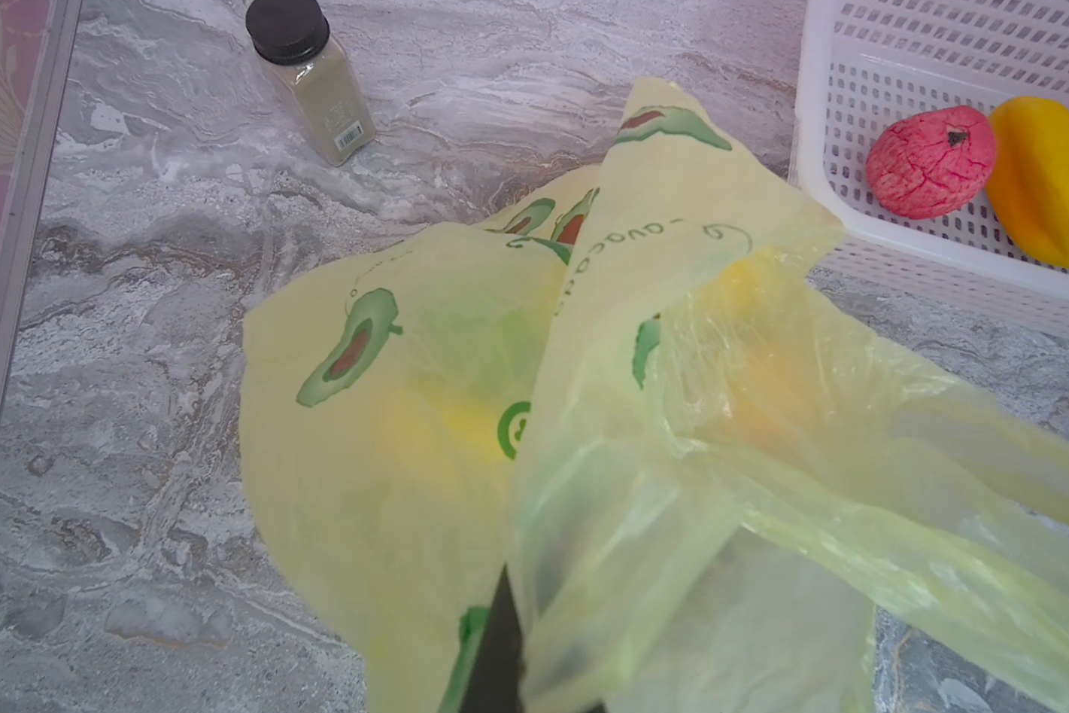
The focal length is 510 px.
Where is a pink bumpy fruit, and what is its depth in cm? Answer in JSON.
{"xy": [931, 165], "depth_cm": 32.9}
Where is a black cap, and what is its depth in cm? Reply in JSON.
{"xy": [290, 25], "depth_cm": 28.8}
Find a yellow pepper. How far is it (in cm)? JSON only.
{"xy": [1052, 195], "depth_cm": 34.2}
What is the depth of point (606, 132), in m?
0.397
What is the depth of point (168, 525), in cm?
29.8
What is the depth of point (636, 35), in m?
0.430
